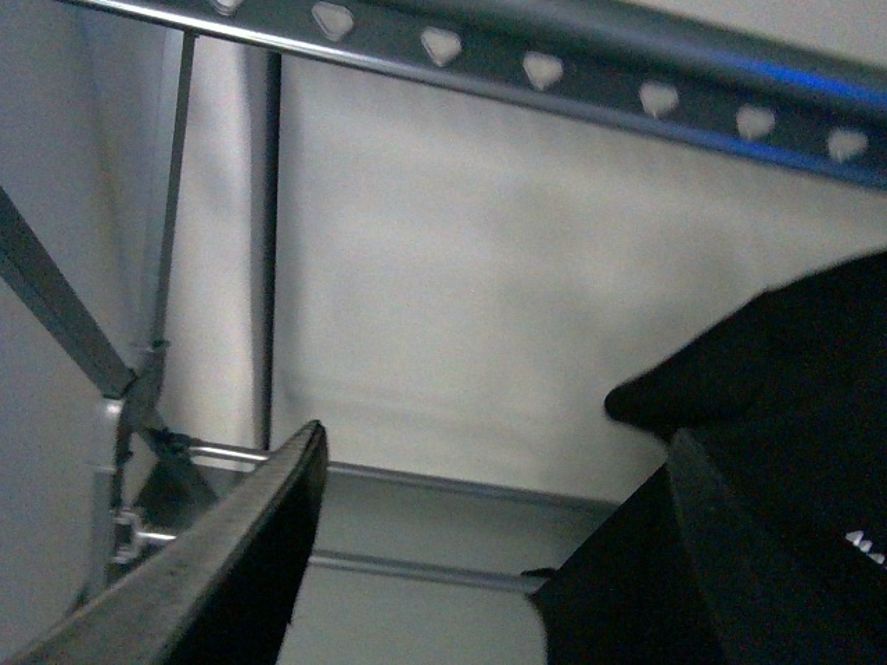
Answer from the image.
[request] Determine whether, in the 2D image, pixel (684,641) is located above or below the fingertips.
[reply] In the 2D image, pixel (684,641) is below the fingertips.
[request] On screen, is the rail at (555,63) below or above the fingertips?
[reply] The rail at (555,63) appears above the fingertips in the picture.
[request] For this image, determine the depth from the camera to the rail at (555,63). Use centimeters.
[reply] It's about 29.1 cm away.
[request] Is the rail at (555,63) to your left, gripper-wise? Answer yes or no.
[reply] No.
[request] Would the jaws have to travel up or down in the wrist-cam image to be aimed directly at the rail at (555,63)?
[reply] Go up to aim at the rail at (555,63).
